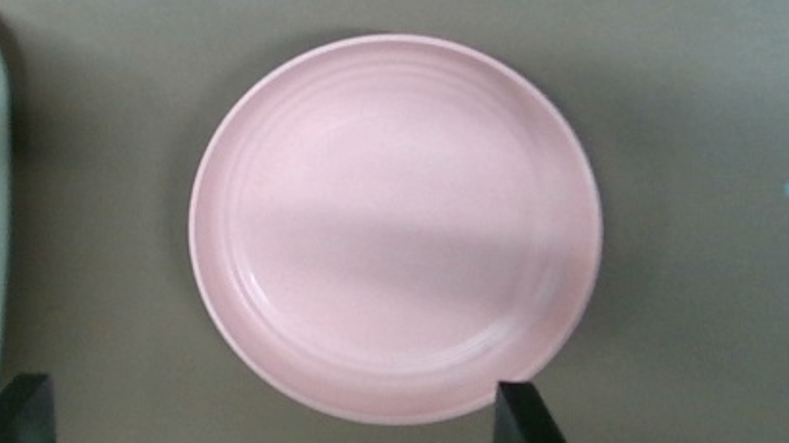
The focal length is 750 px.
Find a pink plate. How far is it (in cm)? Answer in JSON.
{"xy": [396, 228], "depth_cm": 38.3}
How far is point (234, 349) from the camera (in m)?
0.38
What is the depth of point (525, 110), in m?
0.36
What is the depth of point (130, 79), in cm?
38.0
